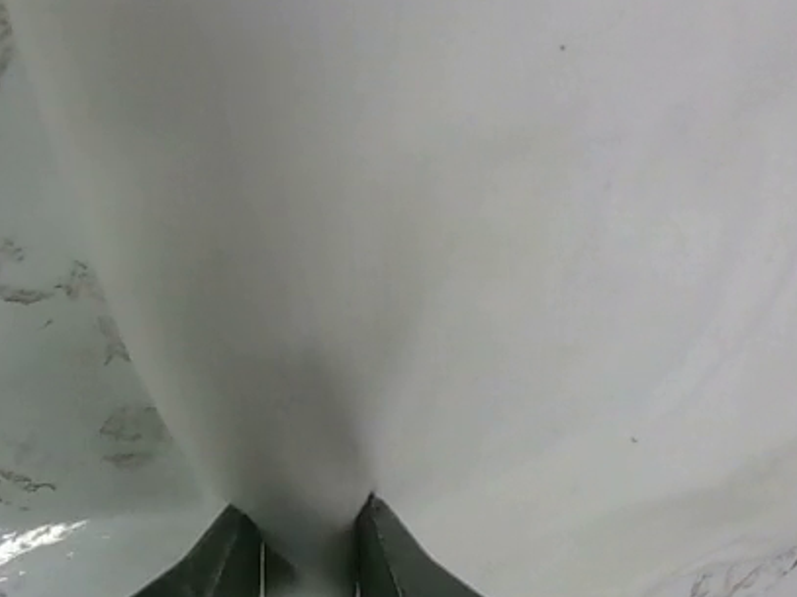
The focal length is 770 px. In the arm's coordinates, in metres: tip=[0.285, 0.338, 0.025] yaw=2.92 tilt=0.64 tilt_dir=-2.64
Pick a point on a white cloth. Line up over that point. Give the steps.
White cloth: pixel (480, 228)
Spot straight below the gripper: (302, 507)
Gap right in the image ≈ 0.039 m
Gap up in the image ≈ 0.051 m
Image right, in the arm's axes = (cos(yaw), sin(yaw)) = (cos(2.92), sin(2.92)) = (-0.976, 0.220)
Image up, in the arm's axes = (-sin(yaw), cos(yaw)) = (-0.220, -0.976)
Move = gap right × image right + gap up × image up = 0.039 × (-0.976, 0.220) + 0.051 × (-0.220, -0.976) = (-0.049, -0.041) m
New position = tip + move = (0.285, 0.338) + (-0.049, -0.041) = (0.236, 0.297) m
Distance to move = √((-0.049)² + (-0.041)²) = 0.064 m
Lined up already (within 0.02 m)? 0.064 ≥ 0.02, so no
